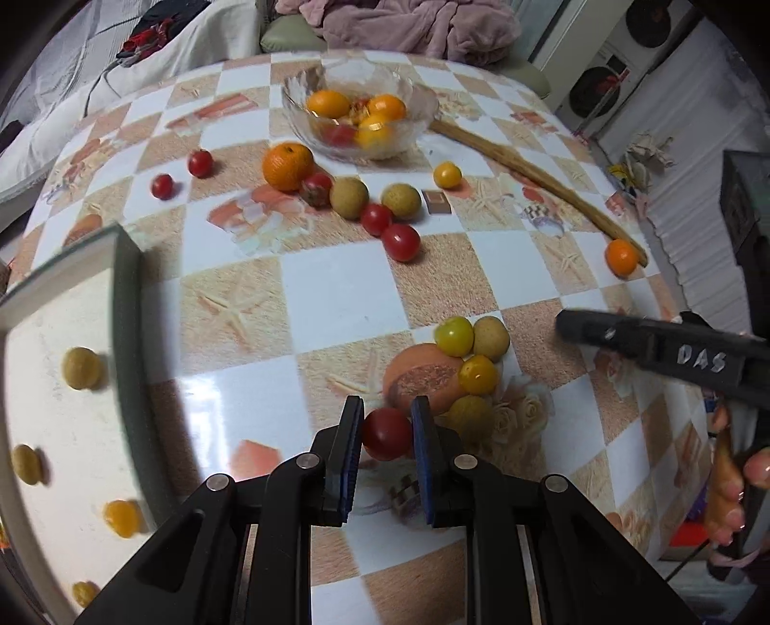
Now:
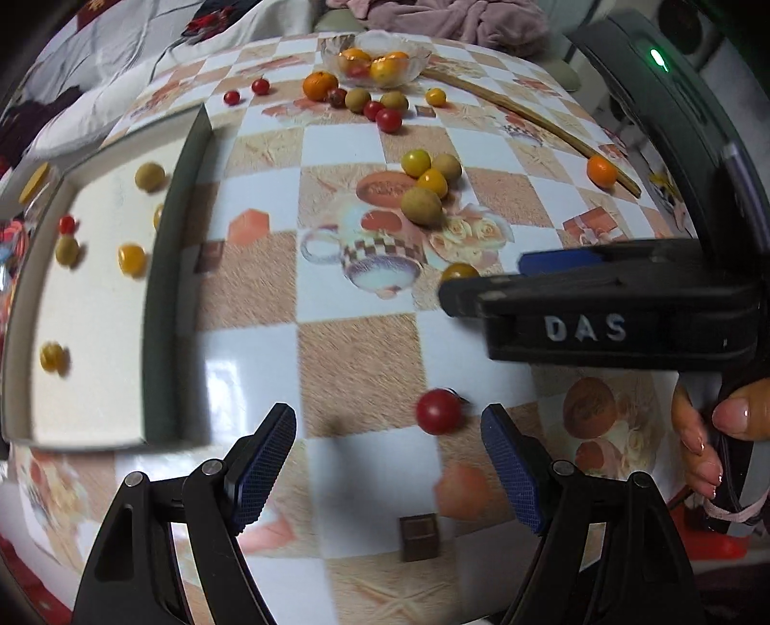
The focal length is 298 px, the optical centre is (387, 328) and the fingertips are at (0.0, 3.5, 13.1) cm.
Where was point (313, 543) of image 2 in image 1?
out of view
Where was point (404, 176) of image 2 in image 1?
[437, 354]
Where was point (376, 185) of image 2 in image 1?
[406, 380]
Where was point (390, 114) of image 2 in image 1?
[404, 236]
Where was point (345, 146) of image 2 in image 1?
[348, 300]
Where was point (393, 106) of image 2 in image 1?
[403, 211]
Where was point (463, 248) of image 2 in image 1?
[510, 448]
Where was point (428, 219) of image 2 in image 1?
[479, 428]
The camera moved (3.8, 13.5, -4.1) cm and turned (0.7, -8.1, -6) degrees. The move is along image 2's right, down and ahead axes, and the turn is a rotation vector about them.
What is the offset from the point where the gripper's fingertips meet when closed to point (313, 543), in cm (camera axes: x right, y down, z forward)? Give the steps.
Match in image 1: out of view, so can't triangulate
Depth by eye ≈ 11.6 cm
Right of the camera ≈ -3.7 cm
Down from the camera ≈ 10.7 cm
From the fingertips = (right, down, depth) − fingertips = (-3.7, 10.7, 11.6) − (0.0, 3.5, 13.1) = (-3.7, 7.2, -1.5) cm
Would the fingertips close on that exact spot? no
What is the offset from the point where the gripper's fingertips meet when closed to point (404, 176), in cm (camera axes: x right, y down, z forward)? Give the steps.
Match in image 1: (437, 354)
Lens distortion: too large to triangulate
Depth by eye ≈ 20.4 cm
Right of the camera ≈ 1.2 cm
Down from the camera ≈ -11.5 cm
From the fingertips = (right, down, depth) − fingertips = (1.2, -11.5, 20.4) − (0.0, 3.5, 13.1) = (1.2, -15.0, 7.3) cm
Would the fingertips close on that exact spot? no
